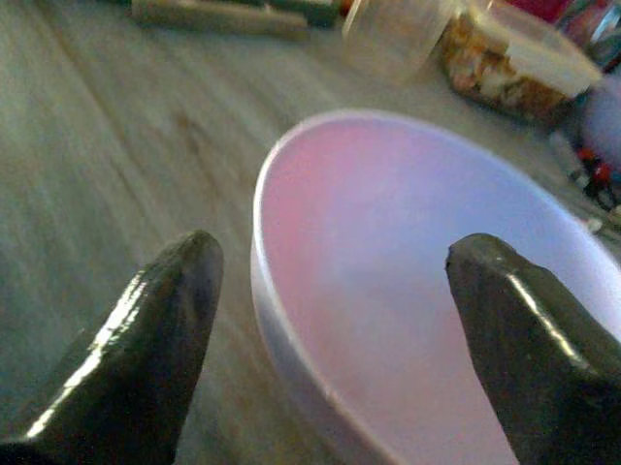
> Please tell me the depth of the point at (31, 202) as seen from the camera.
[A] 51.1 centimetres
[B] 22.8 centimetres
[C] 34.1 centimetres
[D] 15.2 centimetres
D
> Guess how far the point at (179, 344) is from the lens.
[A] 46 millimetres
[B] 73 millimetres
B
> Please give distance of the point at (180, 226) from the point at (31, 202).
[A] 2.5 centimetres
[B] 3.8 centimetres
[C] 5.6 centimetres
C
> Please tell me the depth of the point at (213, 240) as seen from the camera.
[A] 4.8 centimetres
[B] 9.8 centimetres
B
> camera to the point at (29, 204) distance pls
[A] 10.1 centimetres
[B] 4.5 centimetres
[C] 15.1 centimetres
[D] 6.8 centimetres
C
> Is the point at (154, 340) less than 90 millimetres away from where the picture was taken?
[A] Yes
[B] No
A
